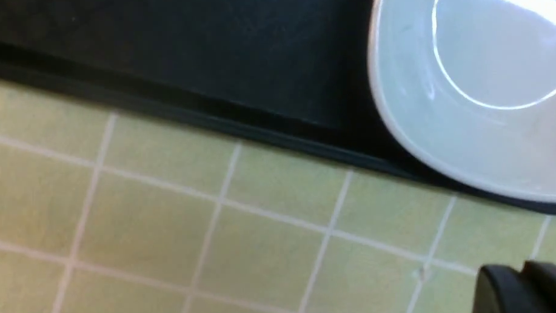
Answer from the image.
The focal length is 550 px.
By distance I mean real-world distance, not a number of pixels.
1. What's the as-the-crow-flies distance from pixel (384, 57) to pixel (407, 30)?
17 millimeters
2. What's the as-the-crow-flies distance from pixel (27, 297) to pixel (381, 237)?
138 millimeters
3. What's the as-the-crow-flies distance from pixel (430, 34) to pixel (229, 193)?
98 millimeters
4. Estimate the distance from the camera to pixel (519, 207).
231 millimeters
